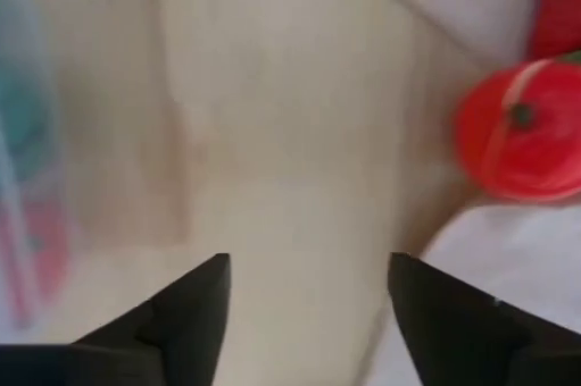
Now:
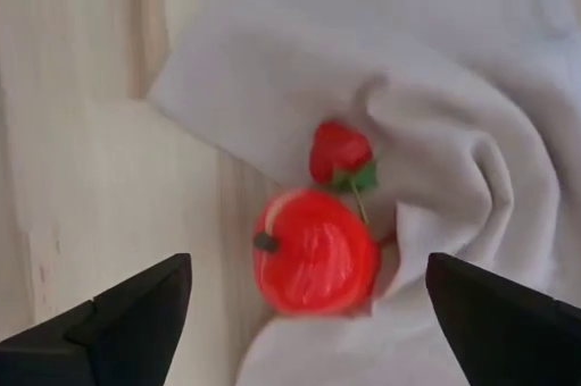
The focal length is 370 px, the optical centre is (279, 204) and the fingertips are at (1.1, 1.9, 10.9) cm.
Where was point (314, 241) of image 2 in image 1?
[577, 115]
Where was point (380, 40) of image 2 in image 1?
out of view
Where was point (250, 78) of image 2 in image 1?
out of view
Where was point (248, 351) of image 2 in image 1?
[435, 238]
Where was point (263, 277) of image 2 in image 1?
[495, 161]
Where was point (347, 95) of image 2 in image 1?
out of view
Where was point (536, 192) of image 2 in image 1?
out of view
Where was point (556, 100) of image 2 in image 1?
out of view
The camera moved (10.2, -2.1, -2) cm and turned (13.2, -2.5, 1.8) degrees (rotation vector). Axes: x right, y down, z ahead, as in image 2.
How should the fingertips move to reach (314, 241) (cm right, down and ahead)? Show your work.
Match in image 1: (577, 115)
Lens distortion: small
Without the rotation = (577, 115) rotated by (-13.2, 2.5, -1.8) degrees = (593, 191)
Disparity in x = 593 − 314 = 279 px
Pixels from centre = 593 − 279 = 314 px
Depth = (focal length × move right − pixels from centre × move ahead) / disparity = (370 × 10.2 − 314 × (-2)) / 279 = (3774 − (-628)) / 279 = 4402 / 279 = 15.8 cm
Right of the camera = (x − centre x) × depth / focal length = (314 − 279) × 15.8 / 370 = 1.5 cm
Down from the camera = (y − centre y) × depth / focal length = (241 − 204) × 15.8 / 370 = 1.6 cm
Offset = (right, down, depth) − fingertips = (1.5, 1.6, 15.8) − (1.1, 1.9, 10.9) = (0.4, -0.3, 4.9) cm
Would the fingertips close on that exact spot? no
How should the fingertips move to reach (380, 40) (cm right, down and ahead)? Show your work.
Match in image 1: out of view, so can't triangulate
Estimated depth ≈ 17.2 cm
Right of the camera = (x − centre x) × depth / focal length = (380 − 279) × 17.2 / 370 = 4.7 cm
Down from the camera = (y − centre y) × depth / focal length = (40 − 204) × 17.2 / 370 = -7.6 cm
Offset = (right, down, depth) − fingertips = (4.7, -7.6, 17.2) − (1.1, 1.9, 10.9) = (3.6, -9.5, 6.3) cm
Would the fingertips close on that exact spot? no
